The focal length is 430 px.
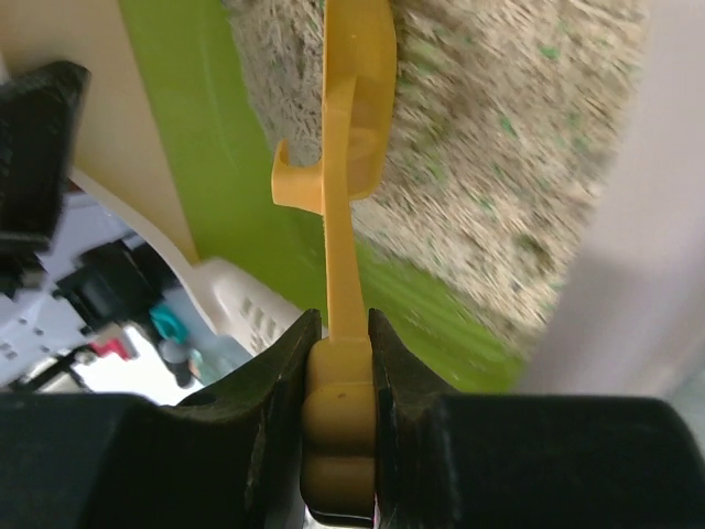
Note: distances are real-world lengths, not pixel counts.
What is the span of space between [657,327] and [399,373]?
16.4cm

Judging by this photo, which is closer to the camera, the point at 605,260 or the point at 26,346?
the point at 605,260

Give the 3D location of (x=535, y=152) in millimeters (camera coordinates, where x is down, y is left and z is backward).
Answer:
(-47, -74, -183)

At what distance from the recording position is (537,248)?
21.2 centimetres

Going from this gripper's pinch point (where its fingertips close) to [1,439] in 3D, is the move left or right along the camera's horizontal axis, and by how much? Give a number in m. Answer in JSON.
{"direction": "left", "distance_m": 0.021}

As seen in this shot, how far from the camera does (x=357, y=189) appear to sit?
18.5cm

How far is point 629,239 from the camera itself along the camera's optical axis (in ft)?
0.58

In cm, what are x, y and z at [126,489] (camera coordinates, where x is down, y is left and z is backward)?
(1.8, 1.9, -3.4)

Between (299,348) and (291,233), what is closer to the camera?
(299,348)

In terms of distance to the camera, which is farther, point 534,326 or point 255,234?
point 255,234

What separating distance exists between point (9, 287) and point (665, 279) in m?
0.28

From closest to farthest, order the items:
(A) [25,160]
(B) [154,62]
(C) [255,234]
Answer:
1. (A) [25,160]
2. (B) [154,62]
3. (C) [255,234]

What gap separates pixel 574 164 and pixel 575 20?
0.05 m

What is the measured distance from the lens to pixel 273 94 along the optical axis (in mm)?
266

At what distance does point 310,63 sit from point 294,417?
7.78 inches

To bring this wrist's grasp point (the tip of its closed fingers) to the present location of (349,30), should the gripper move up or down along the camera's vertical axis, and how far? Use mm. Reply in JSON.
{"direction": "up", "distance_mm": 107}

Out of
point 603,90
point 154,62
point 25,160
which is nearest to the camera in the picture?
point 603,90

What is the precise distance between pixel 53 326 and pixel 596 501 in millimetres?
520

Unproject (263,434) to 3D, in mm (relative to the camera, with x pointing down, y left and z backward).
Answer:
(28, 16, -69)

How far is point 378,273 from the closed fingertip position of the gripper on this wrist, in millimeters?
174

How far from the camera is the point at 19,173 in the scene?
7.42 inches

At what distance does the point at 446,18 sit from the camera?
0.579 ft

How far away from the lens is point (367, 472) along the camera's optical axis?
91 mm

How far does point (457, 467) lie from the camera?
0.03 m

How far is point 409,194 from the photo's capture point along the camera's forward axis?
0.824 ft

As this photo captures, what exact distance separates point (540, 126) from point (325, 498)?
0.16 metres

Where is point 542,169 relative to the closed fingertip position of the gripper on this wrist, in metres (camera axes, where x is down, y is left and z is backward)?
(-0.059, -0.083, -0.036)
